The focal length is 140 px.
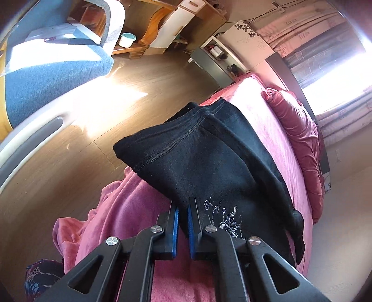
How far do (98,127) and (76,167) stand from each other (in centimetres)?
22.7

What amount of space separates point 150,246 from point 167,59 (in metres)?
1.54

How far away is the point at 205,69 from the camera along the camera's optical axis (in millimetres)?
1291

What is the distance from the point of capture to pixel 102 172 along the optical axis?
1.787 feet

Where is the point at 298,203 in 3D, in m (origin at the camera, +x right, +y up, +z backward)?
(0.615, -0.224, -0.548)

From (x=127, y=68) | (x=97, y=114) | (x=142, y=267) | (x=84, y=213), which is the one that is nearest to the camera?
(x=142, y=267)

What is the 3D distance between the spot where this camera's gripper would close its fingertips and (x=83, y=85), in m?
0.47

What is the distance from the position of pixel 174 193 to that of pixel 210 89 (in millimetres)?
1515

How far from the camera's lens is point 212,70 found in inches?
49.57

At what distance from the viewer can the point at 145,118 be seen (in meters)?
0.78

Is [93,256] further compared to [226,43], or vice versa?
[226,43]

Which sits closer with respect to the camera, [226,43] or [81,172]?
[81,172]

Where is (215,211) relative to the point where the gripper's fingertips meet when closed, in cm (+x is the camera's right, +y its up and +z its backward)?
(3.8, -2.3, -2.8)

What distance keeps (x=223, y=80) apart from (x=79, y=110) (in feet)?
4.40

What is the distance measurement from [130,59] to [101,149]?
805 millimetres

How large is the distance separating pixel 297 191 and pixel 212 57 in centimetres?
145.9

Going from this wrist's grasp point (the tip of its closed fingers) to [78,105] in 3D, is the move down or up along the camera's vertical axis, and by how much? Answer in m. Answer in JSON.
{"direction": "up", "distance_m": 0.237}

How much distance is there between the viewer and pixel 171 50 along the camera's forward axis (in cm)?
129.8

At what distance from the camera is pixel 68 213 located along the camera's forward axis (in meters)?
0.40

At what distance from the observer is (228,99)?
43.6cm

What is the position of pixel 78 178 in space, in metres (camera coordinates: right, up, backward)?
(-0.429, -0.070, -0.472)

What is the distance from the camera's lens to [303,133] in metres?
0.82

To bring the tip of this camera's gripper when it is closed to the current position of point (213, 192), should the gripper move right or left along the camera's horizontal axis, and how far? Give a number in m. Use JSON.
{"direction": "right", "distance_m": 0.037}

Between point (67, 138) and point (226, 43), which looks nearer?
point (67, 138)

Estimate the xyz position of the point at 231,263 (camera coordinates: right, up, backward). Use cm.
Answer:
(2.2, -4.5, -4.9)

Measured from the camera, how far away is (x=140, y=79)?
0.86 m

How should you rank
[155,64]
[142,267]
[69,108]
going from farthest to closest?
[155,64] → [69,108] → [142,267]
